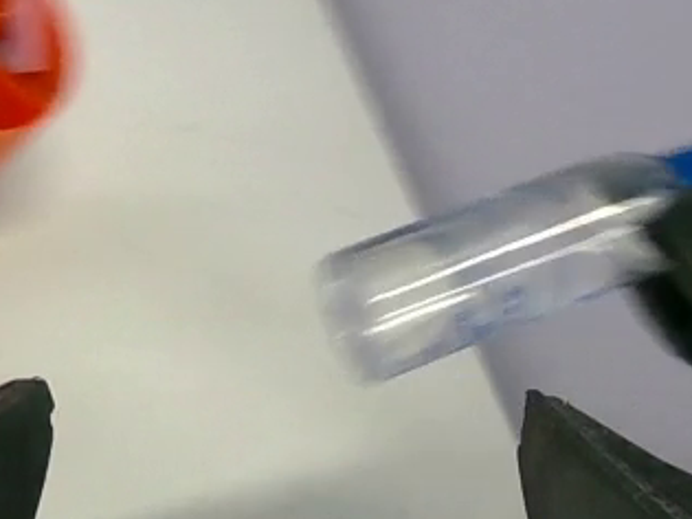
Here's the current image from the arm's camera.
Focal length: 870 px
Who is nearer to the camera, the surface at column 42, row 322 or the surface at column 264, row 445?
Answer: surface at column 42, row 322
Depth check: which is nearer the camera, the surface at column 356, row 31 or the surface at column 84, row 269?
Answer: surface at column 84, row 269
Depth to the surface at column 163, row 449, please. In m, please. Just the number.
Answer: 0.471
Tell me if the surface at column 418, row 337 is beyond 0.1 m from the camera. Reply YES or NO.
Answer: YES
Estimate depth: the surface at column 205, row 493. In m, please. Just the number.
Answer: 0.479
Measure the surface at column 205, row 493 to the surface at column 163, row 449, straight line. In m, please. Just the number.
Answer: 0.036
